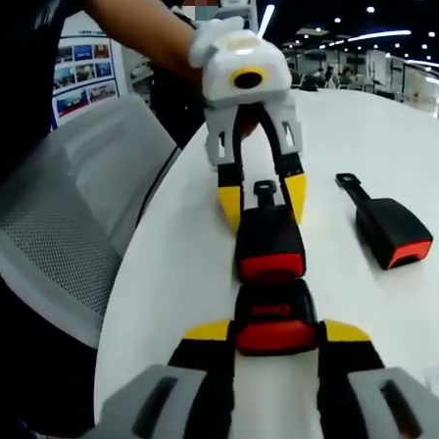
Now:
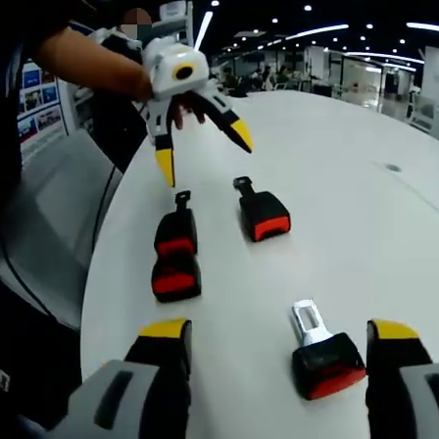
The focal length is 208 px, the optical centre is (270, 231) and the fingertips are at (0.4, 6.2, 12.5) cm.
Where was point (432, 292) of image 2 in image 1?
out of view
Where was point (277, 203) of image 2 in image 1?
[415, 220]
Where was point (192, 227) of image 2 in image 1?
[297, 239]
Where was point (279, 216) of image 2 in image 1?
[423, 239]
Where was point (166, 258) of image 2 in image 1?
[258, 282]
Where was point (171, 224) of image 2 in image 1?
[260, 230]
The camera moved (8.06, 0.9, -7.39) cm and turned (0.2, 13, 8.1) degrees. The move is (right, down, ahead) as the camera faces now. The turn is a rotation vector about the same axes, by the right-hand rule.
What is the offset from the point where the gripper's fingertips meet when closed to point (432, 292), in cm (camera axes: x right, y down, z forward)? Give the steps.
Match in image 1: out of view, so can't triangulate
Estimated depth ≈ 17.9 cm
Right of the camera ≈ 18.8 cm
Down from the camera ≈ 7.1 cm
From the fingertips = (right, down, depth) - fingertips = (18.8, 7.1, 17.9) - (0.4, 6.2, 12.5) = (18.4, 0.9, 5.4) cm
Is that point where the fingertips would close? no
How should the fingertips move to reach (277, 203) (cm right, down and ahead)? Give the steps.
Match in image 1: (415, 220)
Lens distortion: too large to triangulate
Estimated depth ≈ 25.3 cm
Right of the camera = (x - centre x) * depth / focal length = (277 - 270) * 25.3 / 208 = 0.9 cm
Down from the camera = (y - centre y) * depth / focal length = (203 - 231) * 25.3 / 208 = -3.4 cm
From the fingertips = (right, down, depth) - fingertips = (0.9, -3.4, 25.3) - (0.4, 6.2, 12.5) = (0.5, -9.6, 12.8) cm
Is that point where the fingertips would close? no
